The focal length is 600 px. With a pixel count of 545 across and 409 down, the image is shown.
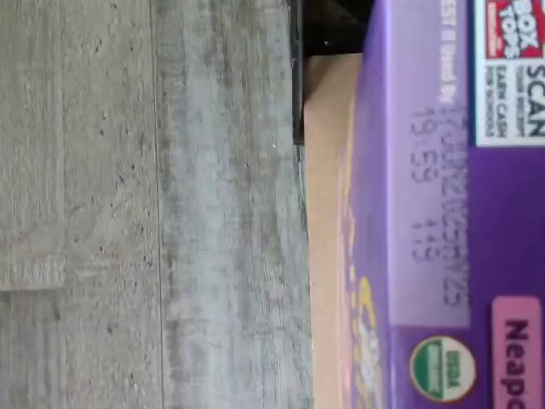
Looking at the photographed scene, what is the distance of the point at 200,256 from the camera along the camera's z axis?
36.9 cm

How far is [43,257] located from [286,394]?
16.7 cm

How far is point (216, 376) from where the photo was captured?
36.3 centimetres

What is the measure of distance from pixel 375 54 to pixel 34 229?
1.020 ft

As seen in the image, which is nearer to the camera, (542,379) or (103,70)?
(542,379)

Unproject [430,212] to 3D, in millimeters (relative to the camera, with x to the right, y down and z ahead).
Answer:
(25, 1, 95)

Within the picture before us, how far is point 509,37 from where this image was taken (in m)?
0.10

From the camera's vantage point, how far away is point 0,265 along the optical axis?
0.37 metres

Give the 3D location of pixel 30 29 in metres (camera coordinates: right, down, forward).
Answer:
(-0.149, -0.108, 0.383)

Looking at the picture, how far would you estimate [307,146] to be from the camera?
11.76 inches

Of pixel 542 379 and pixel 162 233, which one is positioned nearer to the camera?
pixel 542 379

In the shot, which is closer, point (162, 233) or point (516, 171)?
point (516, 171)

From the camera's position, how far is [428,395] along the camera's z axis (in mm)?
93

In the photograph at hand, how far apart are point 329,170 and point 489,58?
20.0cm

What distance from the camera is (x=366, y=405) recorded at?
0.14 metres

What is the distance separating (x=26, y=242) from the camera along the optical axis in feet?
1.22

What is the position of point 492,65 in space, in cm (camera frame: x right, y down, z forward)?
(3.4, -2.2, 9.5)

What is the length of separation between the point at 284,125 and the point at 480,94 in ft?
0.93

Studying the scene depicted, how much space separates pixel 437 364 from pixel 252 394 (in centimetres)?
28.6

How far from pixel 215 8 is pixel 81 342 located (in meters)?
0.22

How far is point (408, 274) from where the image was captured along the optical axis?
0.10 metres
